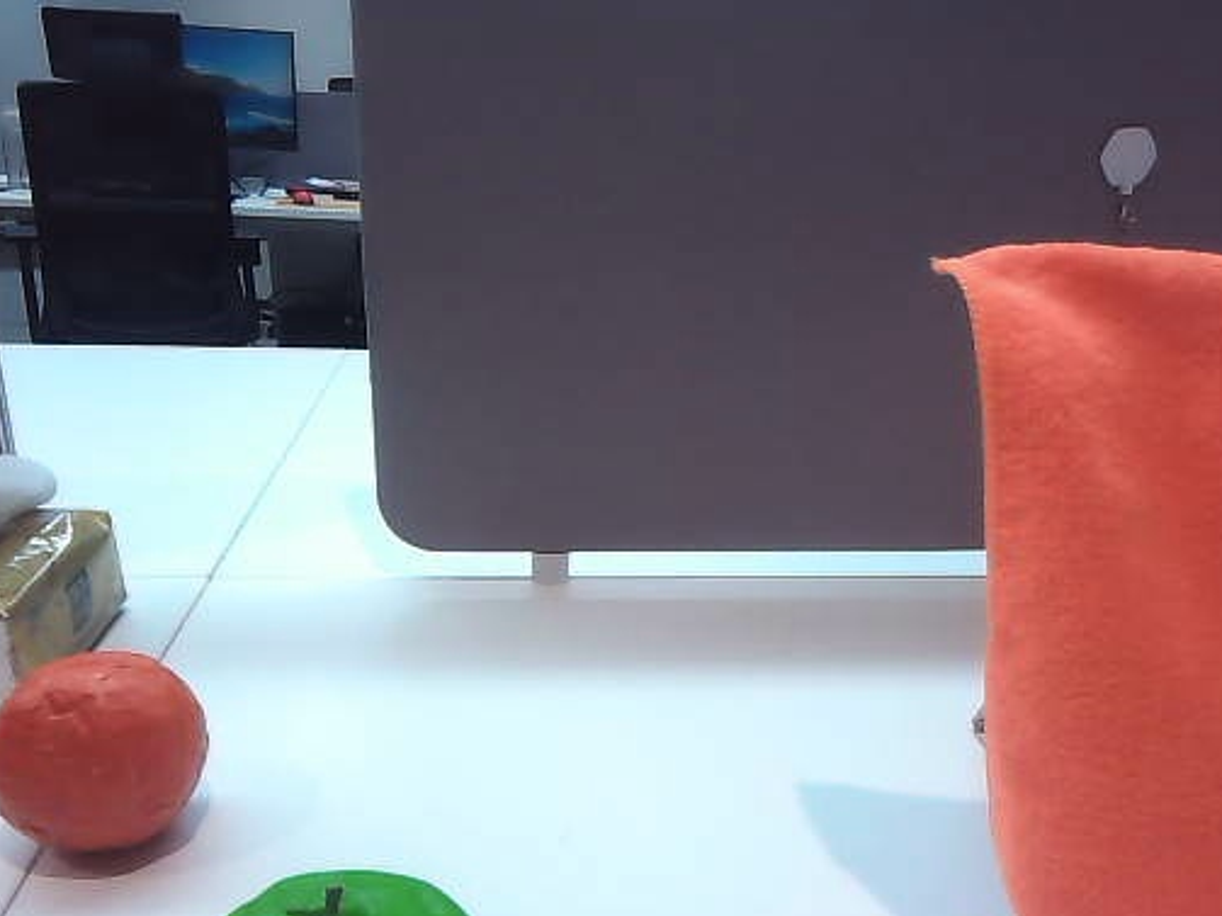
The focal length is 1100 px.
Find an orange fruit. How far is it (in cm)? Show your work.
Location: (98, 739)
Edges: (95, 652), (95, 849)
Apparent span = 849 - 652 = 197 px
Actual span ≈ 6.9 cm
Depth = focal length * actual span / apparent span = 1100 * 6.9 / 197 = 38.5 cm
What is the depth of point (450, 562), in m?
0.70
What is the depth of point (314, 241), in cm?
400.5
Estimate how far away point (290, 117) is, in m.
4.20
